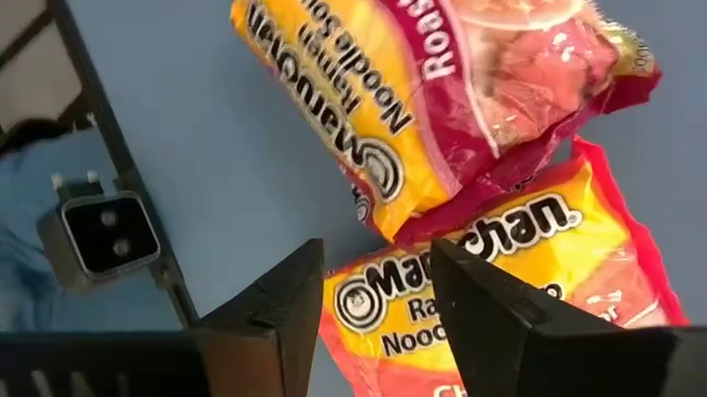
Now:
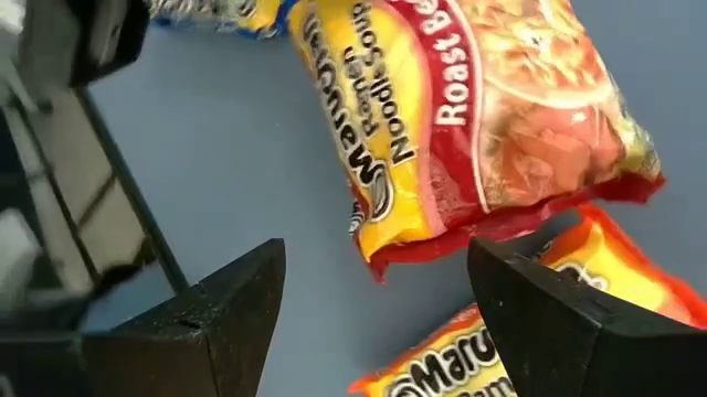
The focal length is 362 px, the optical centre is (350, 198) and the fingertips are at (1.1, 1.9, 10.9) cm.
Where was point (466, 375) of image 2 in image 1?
[423, 283]
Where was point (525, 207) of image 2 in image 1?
[533, 141]
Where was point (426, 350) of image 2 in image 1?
[387, 256]
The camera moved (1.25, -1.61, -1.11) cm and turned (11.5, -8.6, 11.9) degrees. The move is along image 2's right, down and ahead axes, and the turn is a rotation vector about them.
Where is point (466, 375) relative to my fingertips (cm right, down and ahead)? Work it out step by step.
Match in image 1: (423, 283)
Lens distortion: small
With the camera's turn undone = (423, 283) rotated by (-11.5, 8.6, -11.9) degrees = (515, 345)
Parallax in x = 515 - 466 = 49 px
Pixels from centre = 515 - 350 = 165 px
Depth = (focal length * move right - pixels from centre * move ahead) / parallax = (362 * 1.25 - 165 * (-1.11)) / 49 = (452.5 - (-183.15)) / 49 = 635.65 / 49 = 13.0 cm
Right of the camera = (x - centre x) * depth / focal length = (466 - 350) * 13.0 / 362 = 4.2 cm
Down from the camera = (y - centre y) * depth / focal length = (375 - 198) * 13.0 / 362 = 6.4 cm
From the fingertips = (right, down, depth) - fingertips = (4.2, 6.4, 13.0) - (1.1, 1.9, 10.9) = (3.1, 4.5, 2.1) cm
Between the fingers? no
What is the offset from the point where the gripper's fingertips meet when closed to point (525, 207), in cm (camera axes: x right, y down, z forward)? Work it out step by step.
Match in image 1: (533, 141)
Lens distortion: small
With the camera's turn undone = (533, 141) rotated by (-11.5, 8.6, -11.9) degrees = (592, 167)
Parallax in x = 592 - 525 = 67 px
Pixels from centre = 592 - 350 = 242 px
Depth = (focal length * move right - pixels from centre * move ahead) / parallax = (362 * 1.25 - 242 * (-1.11)) / 67 = (452.5 - (-268.62)) / 67 = 721.12 / 67 = 10.8 cm
Right of the camera = (x - centre x) * depth / focal length = (525 - 350) * 10.8 / 362 = 5.2 cm
Down from the camera = (y - centre y) * depth / focal length = (207 - 198) * 10.8 / 362 = 0.3 cm
From the fingertips = (right, down, depth) - fingertips = (5.2, 0.3, 10.8) - (1.1, 1.9, 10.9) = (4.1, -1.6, -0.1) cm
Between the fingers? maybe
